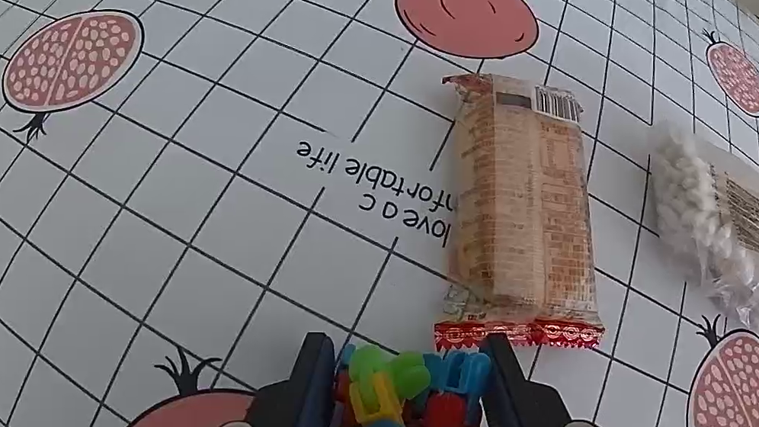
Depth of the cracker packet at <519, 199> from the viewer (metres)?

approx. 0.141 m

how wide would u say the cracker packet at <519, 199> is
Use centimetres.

approx. 4.5 cm

